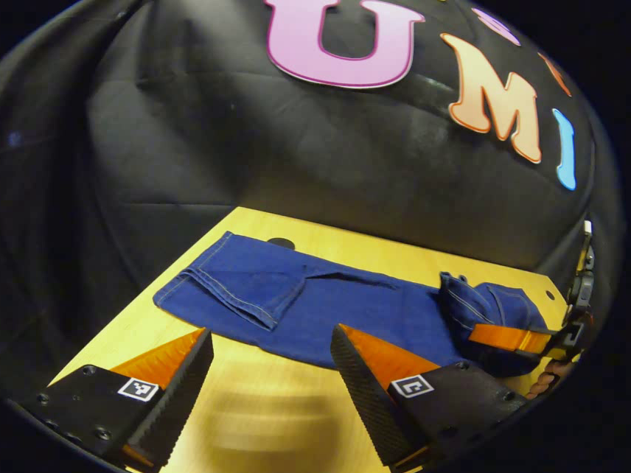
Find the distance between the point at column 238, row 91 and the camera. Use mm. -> 373
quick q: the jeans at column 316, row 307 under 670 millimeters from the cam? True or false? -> true
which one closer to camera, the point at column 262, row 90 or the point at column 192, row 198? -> point at column 262, row 90
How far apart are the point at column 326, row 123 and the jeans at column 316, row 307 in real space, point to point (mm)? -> 371
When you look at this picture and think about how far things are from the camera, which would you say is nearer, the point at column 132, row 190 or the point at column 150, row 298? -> point at column 150, row 298
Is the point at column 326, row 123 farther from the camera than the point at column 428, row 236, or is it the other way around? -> point at column 428, row 236
